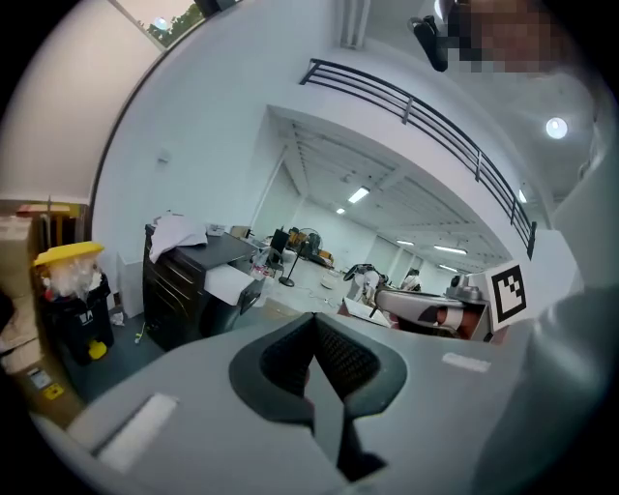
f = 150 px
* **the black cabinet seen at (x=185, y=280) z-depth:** 0.525 meters
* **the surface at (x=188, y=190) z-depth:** 1.059 meters
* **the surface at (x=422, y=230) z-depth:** 3.607 meters
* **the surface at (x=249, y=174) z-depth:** 1.873 meters
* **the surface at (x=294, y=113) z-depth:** 1.429 meters
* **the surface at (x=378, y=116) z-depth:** 1.314 meters
